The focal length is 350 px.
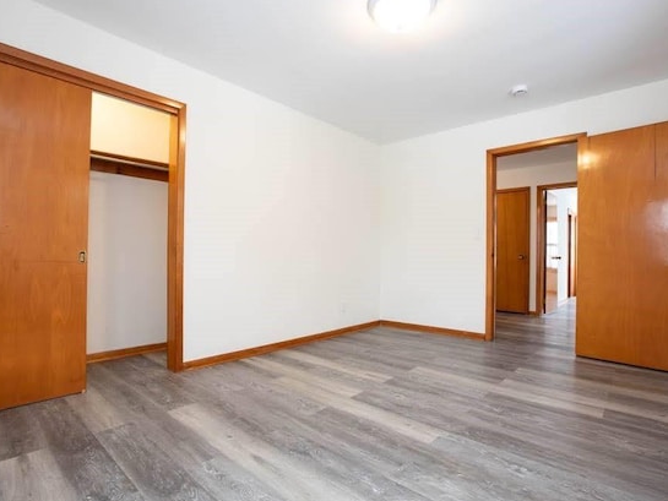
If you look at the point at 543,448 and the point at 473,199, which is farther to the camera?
the point at 473,199

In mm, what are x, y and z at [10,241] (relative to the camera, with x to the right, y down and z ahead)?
(-2012, -53, 2089)

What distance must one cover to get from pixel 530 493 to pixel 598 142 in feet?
10.9

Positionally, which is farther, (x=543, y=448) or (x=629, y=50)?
(x=629, y=50)

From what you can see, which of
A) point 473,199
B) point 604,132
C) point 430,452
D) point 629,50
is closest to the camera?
point 430,452

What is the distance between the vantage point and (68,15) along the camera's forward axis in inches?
89.5

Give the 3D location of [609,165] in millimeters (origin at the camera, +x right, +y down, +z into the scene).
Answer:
(2603, -800, 3414)

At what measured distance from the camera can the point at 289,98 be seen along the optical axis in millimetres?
3619

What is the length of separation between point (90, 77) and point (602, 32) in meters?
3.59

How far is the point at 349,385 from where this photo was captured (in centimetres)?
267

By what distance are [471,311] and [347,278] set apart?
157 centimetres

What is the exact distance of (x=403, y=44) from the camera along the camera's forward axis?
104 inches

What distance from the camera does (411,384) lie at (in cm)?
271

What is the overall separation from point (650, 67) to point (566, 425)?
3.01 m

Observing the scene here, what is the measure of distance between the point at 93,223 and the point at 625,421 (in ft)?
14.0

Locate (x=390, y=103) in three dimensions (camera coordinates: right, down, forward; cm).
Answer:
(59, -156, 373)

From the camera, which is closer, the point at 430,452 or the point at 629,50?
the point at 430,452

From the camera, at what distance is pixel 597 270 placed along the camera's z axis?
3.47 m

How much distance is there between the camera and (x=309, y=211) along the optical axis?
161 inches

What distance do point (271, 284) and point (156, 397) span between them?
1.55m

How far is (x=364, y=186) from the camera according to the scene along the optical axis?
495cm

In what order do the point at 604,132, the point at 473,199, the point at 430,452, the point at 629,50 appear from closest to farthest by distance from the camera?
the point at 430,452, the point at 629,50, the point at 604,132, the point at 473,199

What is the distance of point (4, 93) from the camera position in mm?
2067
